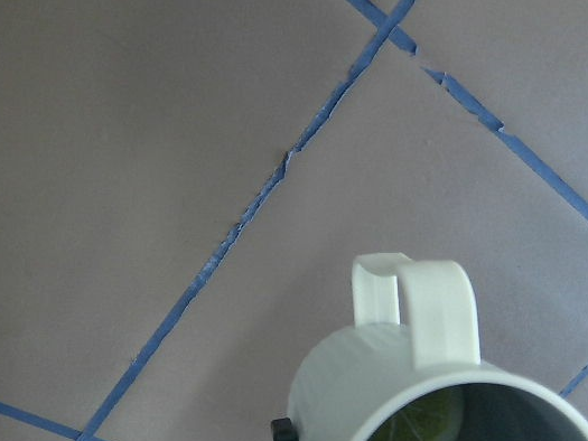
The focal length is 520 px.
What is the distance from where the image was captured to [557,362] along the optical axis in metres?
0.52

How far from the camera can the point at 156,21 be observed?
0.33 meters

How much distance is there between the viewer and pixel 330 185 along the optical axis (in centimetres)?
39.1

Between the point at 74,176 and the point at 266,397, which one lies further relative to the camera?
the point at 266,397

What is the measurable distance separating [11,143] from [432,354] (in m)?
0.30

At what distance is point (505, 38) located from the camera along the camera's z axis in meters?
0.38

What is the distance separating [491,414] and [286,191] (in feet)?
0.74

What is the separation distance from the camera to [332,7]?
13.62 inches

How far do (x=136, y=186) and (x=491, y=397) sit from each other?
0.854ft

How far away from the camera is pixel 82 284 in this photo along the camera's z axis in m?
0.37

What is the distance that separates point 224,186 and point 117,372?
173 millimetres

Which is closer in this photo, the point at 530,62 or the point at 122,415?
the point at 530,62

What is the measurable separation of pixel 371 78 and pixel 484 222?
159 millimetres

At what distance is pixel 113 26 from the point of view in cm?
32.0

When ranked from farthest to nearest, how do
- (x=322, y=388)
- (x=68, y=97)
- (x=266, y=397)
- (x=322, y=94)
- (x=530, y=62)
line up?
1. (x=266, y=397)
2. (x=530, y=62)
3. (x=322, y=94)
4. (x=68, y=97)
5. (x=322, y=388)

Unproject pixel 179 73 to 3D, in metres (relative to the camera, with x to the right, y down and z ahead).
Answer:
(-0.074, -0.096, 0.339)

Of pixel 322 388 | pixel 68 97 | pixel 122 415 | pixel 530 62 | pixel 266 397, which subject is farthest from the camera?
pixel 266 397

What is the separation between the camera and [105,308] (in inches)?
15.08

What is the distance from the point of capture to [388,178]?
0.40 metres

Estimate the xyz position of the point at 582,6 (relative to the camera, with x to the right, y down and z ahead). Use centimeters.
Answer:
(20.9, -15.5, 38.8)

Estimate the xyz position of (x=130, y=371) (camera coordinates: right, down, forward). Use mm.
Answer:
(-130, 120, 406)

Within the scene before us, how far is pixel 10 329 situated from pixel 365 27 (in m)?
0.33

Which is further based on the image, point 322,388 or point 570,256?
point 570,256
